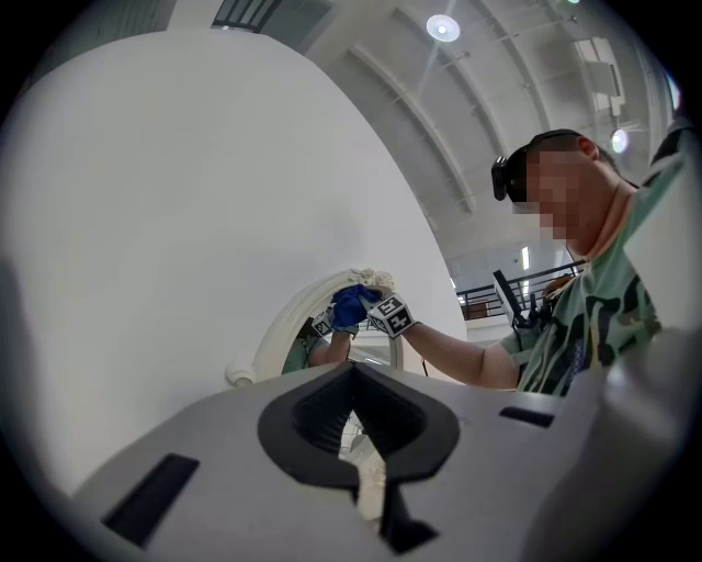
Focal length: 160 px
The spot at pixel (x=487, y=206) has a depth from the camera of 428.5 centimetres.
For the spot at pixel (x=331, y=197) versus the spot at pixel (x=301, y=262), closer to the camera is the spot at pixel (x=301, y=262).
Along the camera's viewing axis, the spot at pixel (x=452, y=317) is 133.3 centimetres out.
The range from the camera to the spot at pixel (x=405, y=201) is 118.9 centimetres.
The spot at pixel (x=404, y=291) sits 78.1 centimetres from the camera.
